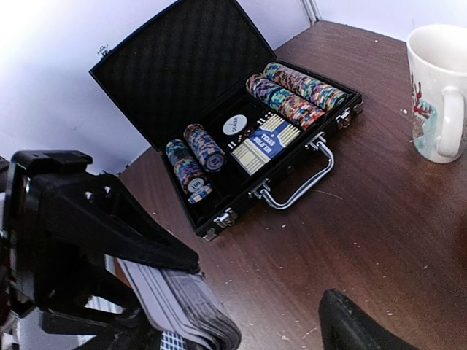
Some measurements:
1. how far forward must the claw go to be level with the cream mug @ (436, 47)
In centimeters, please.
Roughly 15.4 centimeters ahead of the tips.
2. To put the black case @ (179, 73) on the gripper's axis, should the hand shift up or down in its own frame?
It's up.
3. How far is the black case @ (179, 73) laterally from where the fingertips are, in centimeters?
That's 10.6 centimeters left.
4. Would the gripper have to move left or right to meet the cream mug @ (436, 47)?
That's right.
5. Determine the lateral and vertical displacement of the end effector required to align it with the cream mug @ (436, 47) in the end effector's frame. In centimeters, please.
Go 21.0 centimeters right and 13.8 centimeters up.
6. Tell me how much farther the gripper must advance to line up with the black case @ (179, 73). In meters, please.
0.390 meters more.
